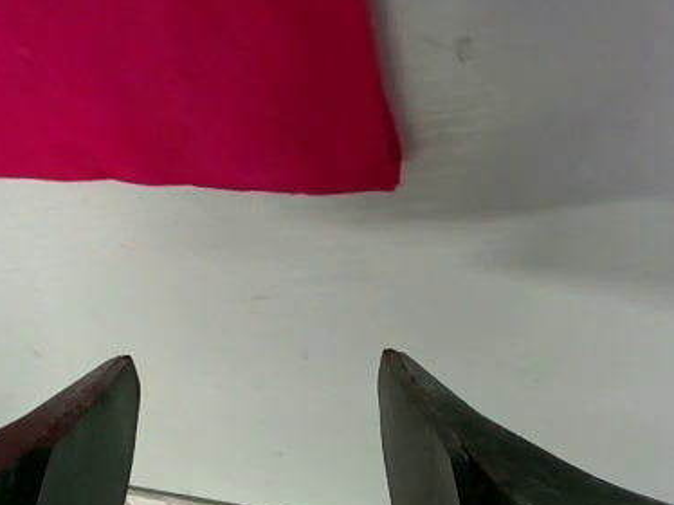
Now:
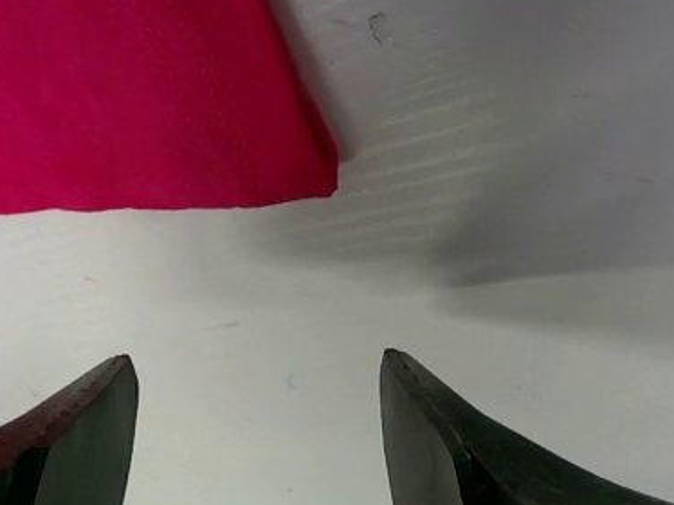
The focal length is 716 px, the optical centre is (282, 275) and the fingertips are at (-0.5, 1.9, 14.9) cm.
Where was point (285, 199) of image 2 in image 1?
[352, 190]
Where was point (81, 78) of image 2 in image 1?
[175, 67]
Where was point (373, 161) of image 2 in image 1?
[435, 161]
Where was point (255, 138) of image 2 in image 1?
[334, 134]
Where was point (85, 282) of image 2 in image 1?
[119, 249]
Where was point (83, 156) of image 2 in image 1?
[157, 135]
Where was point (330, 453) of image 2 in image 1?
[330, 421]
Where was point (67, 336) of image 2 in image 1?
[87, 301]
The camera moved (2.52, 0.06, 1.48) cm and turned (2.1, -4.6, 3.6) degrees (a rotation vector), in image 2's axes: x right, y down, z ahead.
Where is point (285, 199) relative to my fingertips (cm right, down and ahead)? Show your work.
Match in image 1: (352, 190)
Lens distortion: small
Without the rotation = (352, 190) rotated by (-2.1, 4.6, -3.6) degrees = (405, 210)
Shift in x = 405 − 285 = 120 px
Pixels from centre = 405 − 282 = 123 px
Depth = (focal length × move right − pixels from centre × move ahead) ÷ shift = (716 × 2.52 − 123 × 1.48) ÷ 120 = (1804.32 − 182.04) ÷ 120 = 1622.28 ÷ 120 = 13.5 cm
Right of the camera = (x − centre x) × depth ÷ focal length = (285 − 282) × 13.5 ÷ 716 = 0.1 cm
Down from the camera = (y − centre y) × depth ÷ focal length = (199 − 275) × 13.5 ÷ 716 = -1.4 cm
Offset = (right, down, depth) − fingertips = (0.1, -1.4, 13.5) − (-0.5, 1.9, 14.9) = (0.6, -3.3, -1.4) cm
Between the fingers? no
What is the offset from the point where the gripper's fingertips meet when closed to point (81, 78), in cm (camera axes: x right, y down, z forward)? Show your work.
Match in image 1: (175, 67)
Lens distortion: small
Without the rotation = (175, 67) rotated by (-2.1, 4.6, -3.6) degrees = (222, 102)
Shift in x = 222 − 81 = 141 px
Pixels from centre = 222 − 282 = -60 px
Depth = (focal length × move right − pixels from centre × move ahead) ÷ shift = (716 × 2.52 − (-60) × 1.48) ÷ 141 = (1804.32 − (-88.8)) ÷ 141 = 1893.12 ÷ 141 = 13.4 cm
Right of the camera = (x − centre x) × depth ÷ focal length = (81 − 282) × 13.4 ÷ 716 = -3.8 cm
Down from the camera = (y − centre y) × depth ÷ focal length = (78 − 275) × 13.4 ÷ 716 = -3.7 cm
Offset = (right, down, depth) − fingertips = (-3.8, -3.7, 13.4) − (-0.5, 1.9, 14.9) = (-3.3, -5.6, -1.5) cm
Between the fingers? no
